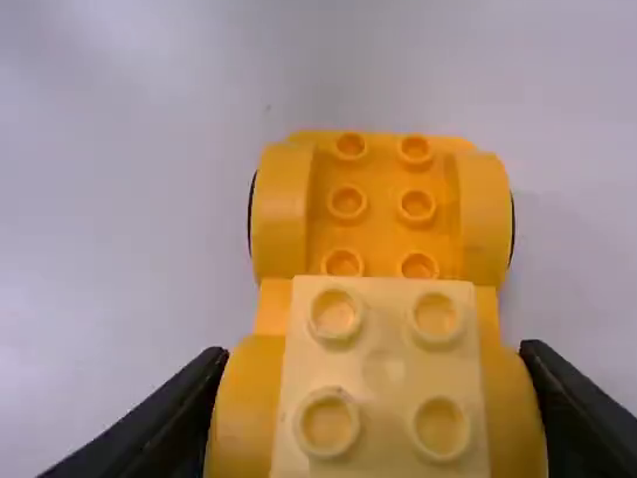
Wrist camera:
For this frame, decide whether the end effector is aligned with the chassis at [383, 175] to within 0.017 metres. True or false? Answer: False
The gripper tips — how far from the studded block at [381, 386]? (in meters) Answer: Roughly 0.026 metres.
remaining TCP advance to the chassis at [383, 175]? (in meters) Answer: Estimated 0.024 metres.
